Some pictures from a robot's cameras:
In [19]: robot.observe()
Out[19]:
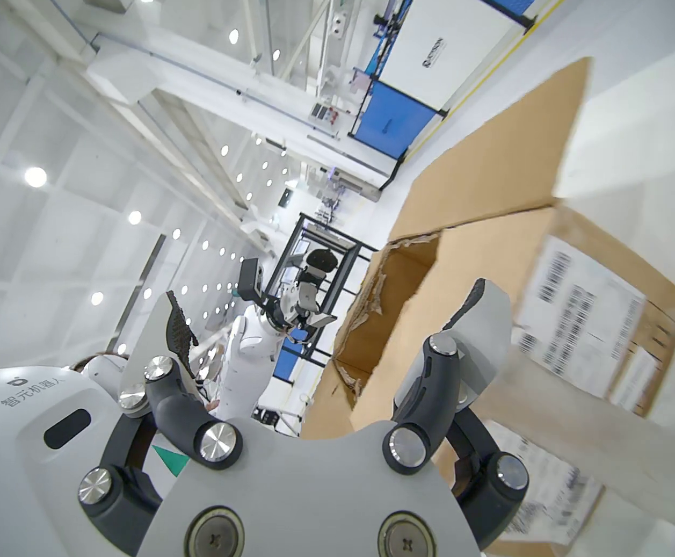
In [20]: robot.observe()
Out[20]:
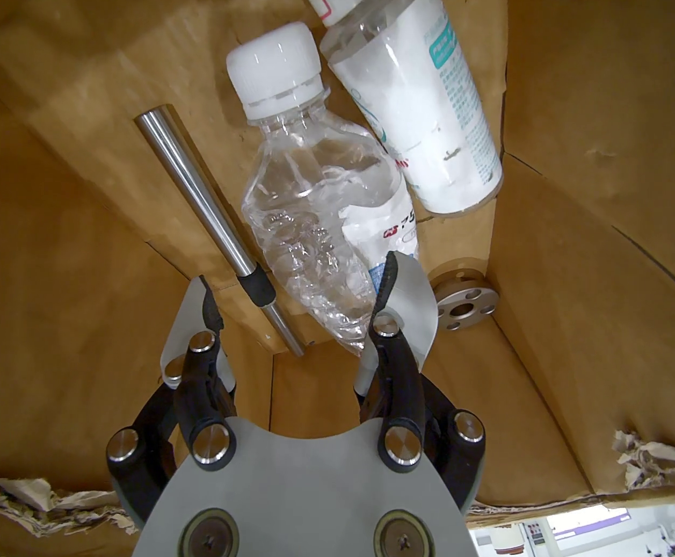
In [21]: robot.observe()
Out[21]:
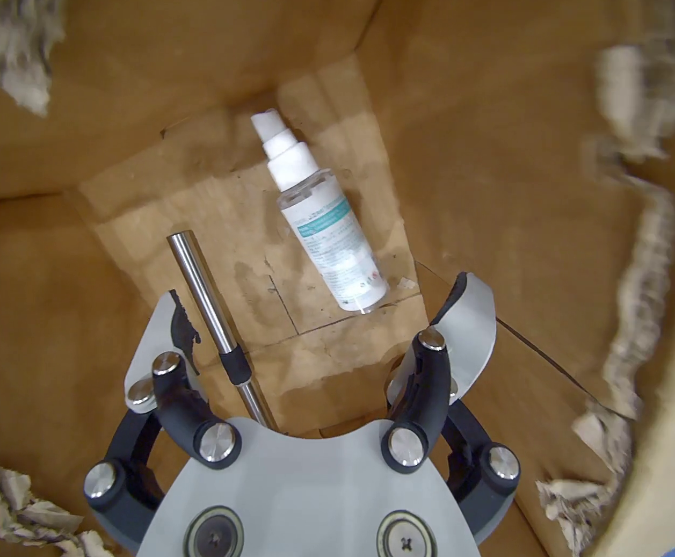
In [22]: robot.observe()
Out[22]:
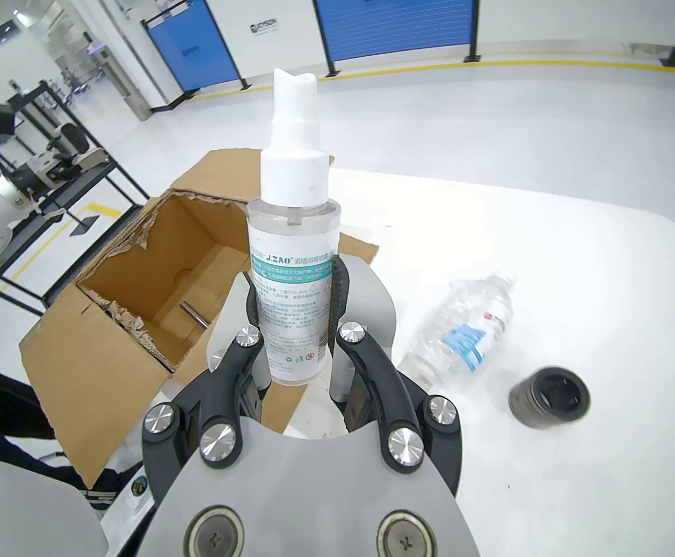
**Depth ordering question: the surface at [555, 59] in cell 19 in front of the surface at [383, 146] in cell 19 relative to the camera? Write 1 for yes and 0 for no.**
1

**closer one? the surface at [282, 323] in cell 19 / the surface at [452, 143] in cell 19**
the surface at [282, 323] in cell 19

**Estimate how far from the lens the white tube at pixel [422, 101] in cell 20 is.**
10 centimetres

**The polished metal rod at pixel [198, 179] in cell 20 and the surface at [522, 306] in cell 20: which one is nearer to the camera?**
the polished metal rod at pixel [198, 179] in cell 20

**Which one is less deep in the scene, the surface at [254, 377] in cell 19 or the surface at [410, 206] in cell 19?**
the surface at [410, 206] in cell 19

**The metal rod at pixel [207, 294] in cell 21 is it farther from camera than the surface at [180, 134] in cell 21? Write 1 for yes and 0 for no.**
1

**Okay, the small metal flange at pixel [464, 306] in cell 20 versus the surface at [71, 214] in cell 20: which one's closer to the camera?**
the surface at [71, 214] in cell 20

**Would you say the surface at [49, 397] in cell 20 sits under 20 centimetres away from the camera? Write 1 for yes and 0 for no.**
1

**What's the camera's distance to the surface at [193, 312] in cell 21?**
21 centimetres

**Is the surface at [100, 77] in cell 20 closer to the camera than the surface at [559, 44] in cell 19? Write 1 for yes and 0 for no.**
1

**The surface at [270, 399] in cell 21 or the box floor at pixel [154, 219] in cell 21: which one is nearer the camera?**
the box floor at pixel [154, 219] in cell 21

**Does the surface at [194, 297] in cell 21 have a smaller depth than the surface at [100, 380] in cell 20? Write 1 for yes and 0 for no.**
0

